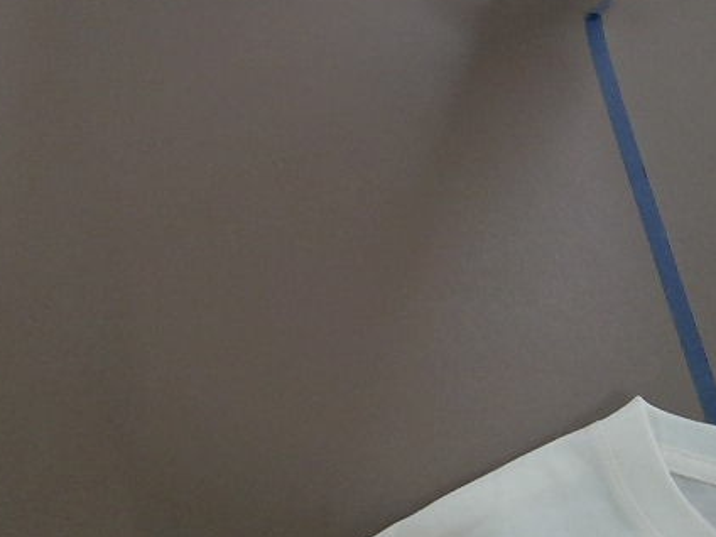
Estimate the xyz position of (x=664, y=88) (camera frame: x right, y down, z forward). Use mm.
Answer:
(163, -96, 433)

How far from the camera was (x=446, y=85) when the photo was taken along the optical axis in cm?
42.1

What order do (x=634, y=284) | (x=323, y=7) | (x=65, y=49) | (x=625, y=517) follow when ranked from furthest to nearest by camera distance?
1. (x=323, y=7)
2. (x=65, y=49)
3. (x=634, y=284)
4. (x=625, y=517)

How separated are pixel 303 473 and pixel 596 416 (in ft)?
0.423

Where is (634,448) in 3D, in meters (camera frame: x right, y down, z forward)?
(0.116, 0.076, 0.332)

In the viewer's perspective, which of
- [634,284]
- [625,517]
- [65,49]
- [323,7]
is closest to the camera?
[625,517]

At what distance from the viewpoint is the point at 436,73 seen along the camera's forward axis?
42.4 cm

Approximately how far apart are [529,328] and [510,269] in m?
0.031

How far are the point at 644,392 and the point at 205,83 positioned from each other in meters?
0.261

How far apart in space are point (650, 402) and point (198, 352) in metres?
0.199

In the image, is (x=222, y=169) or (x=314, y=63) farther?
(x=314, y=63)

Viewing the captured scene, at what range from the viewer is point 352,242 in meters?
0.371

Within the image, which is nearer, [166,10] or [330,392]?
[330,392]

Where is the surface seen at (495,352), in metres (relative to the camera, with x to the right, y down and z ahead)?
(0.061, 0.037, 0.350)

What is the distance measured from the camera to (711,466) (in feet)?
1.089

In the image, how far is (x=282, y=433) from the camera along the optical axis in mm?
325

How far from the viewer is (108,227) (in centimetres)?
36.5

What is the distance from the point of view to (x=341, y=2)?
442mm

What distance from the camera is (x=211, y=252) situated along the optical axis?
1.192ft

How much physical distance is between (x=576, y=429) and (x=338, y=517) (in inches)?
4.28

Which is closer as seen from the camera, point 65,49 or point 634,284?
point 634,284

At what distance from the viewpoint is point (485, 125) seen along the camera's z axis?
0.410 metres

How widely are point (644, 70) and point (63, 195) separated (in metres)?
0.310
